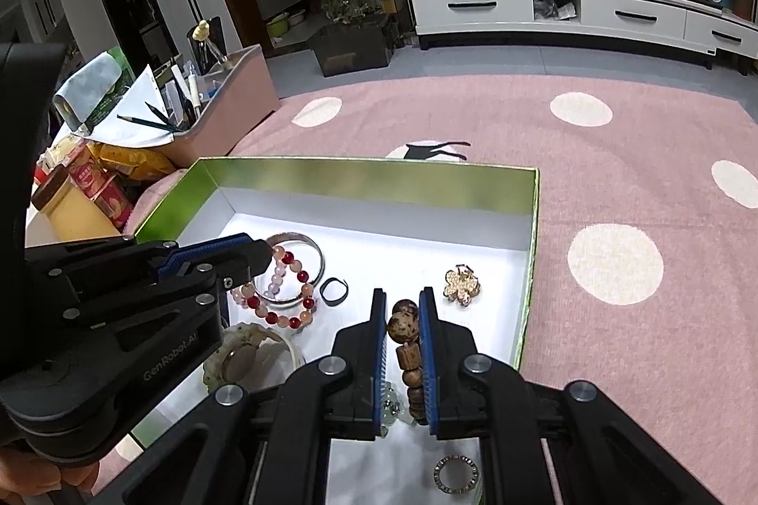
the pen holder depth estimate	41.4 cm
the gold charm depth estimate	20.0 cm
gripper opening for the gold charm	2.3 cm
